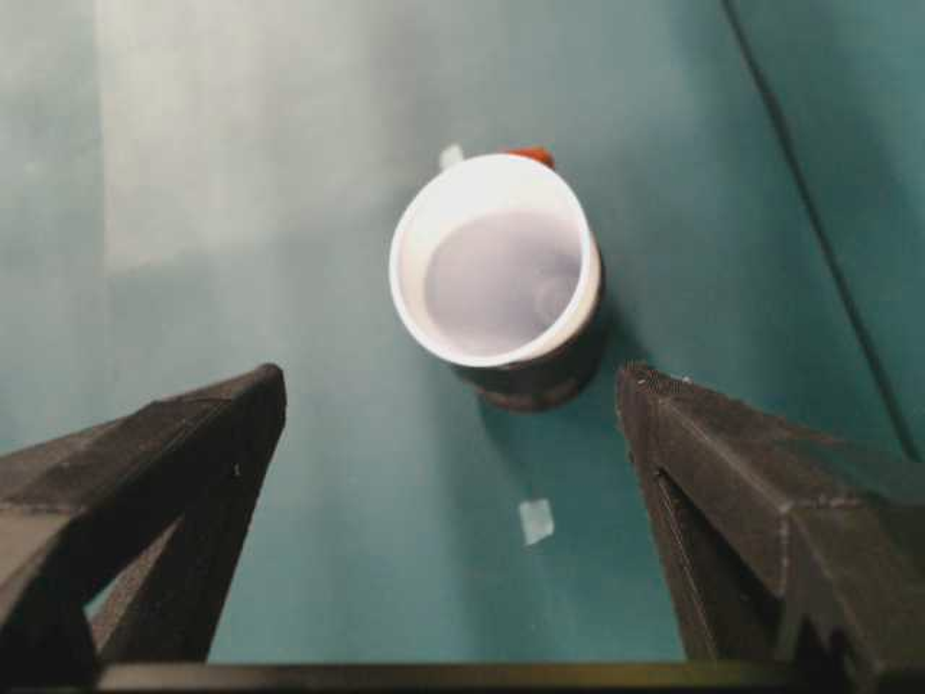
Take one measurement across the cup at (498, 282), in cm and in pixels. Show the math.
Actual size ≈ 10.4 cm
Edge pixels: (451, 167), (549, 406)
Size in the image = √((549 − 451)² + (406 − 167)²) = 258 px
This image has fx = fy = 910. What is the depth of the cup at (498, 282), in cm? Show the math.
Distance from the camera = focal length × actual size / size in the image = 910 × 10.4 / 258 = 36.7 cm
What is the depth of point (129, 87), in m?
0.507
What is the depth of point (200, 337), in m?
0.441
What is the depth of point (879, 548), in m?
0.064
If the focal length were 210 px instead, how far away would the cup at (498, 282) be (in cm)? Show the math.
Distance from the camera = focal length × actual size / size in the image = 210 × 10.4 / 258 = 8.5 cm
